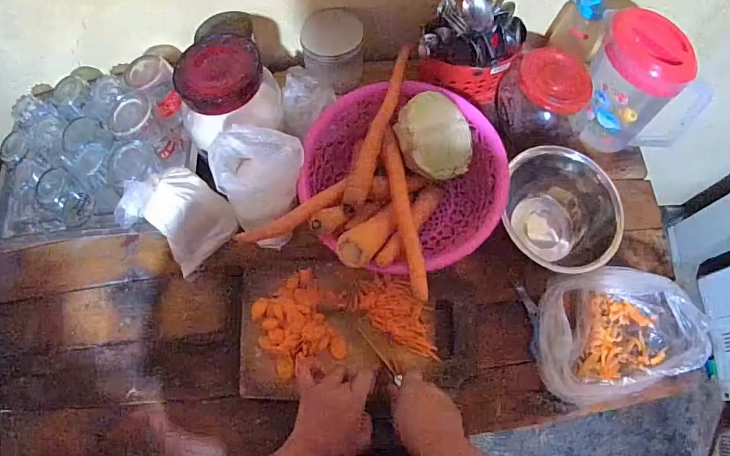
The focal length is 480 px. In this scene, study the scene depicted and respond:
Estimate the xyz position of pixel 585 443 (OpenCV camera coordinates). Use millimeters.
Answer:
(705, 662, 1300)

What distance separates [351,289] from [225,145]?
0.24m

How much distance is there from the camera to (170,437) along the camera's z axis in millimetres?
562

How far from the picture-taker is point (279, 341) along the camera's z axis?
0.58 meters

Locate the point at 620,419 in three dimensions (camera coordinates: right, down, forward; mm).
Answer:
(854, 606, 1340)

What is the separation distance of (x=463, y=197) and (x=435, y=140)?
0.395 feet

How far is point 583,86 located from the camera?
1.917ft

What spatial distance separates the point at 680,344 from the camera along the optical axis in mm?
593

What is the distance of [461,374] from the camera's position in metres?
0.58

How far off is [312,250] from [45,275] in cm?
44.2

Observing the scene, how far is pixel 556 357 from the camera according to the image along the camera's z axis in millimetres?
543

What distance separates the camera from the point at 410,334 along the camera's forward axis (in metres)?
0.58

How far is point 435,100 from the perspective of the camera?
58.4 cm

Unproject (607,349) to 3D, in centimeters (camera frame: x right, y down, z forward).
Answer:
(34.4, 16.1, 60.1)

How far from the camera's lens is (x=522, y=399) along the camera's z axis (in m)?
0.58
